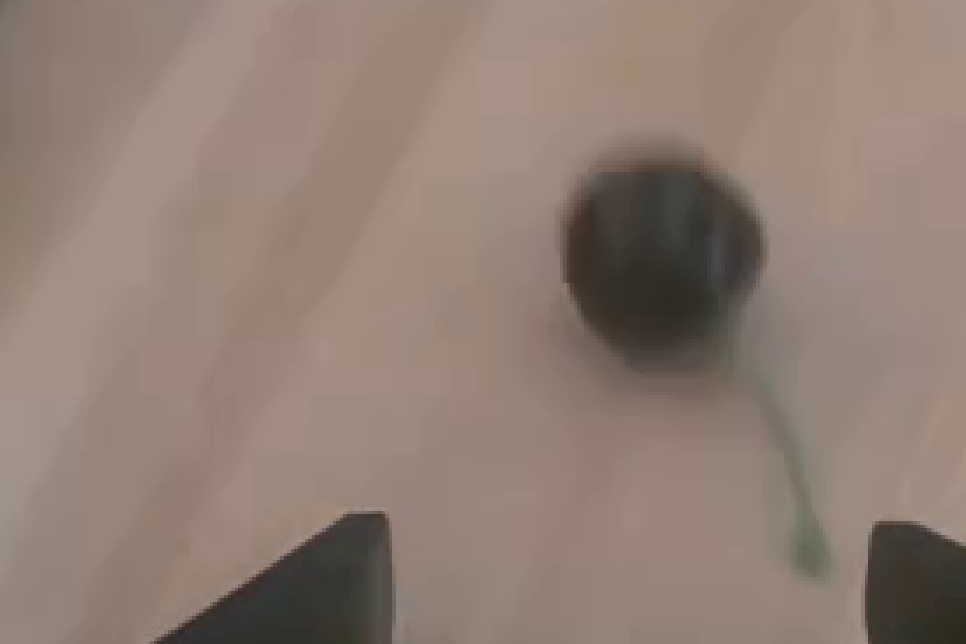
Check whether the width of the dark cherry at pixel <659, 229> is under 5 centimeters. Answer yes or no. yes
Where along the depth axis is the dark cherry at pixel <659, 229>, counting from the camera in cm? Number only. 14.4
